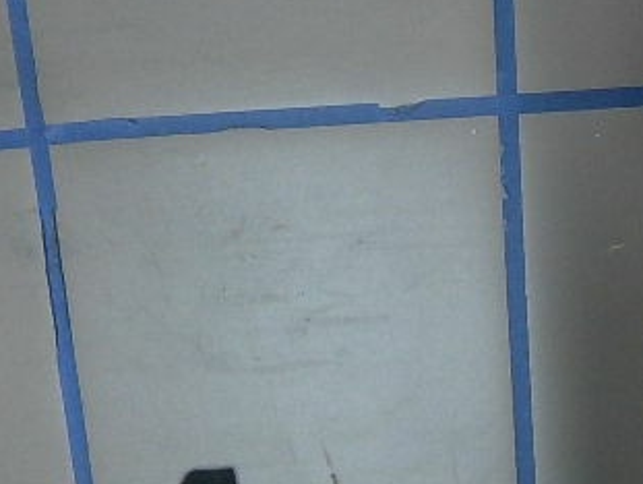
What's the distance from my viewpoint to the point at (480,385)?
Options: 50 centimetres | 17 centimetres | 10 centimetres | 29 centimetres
50 centimetres
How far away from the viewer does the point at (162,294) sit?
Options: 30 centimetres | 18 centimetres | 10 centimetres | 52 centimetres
52 centimetres
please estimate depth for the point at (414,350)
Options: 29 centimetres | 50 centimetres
50 centimetres
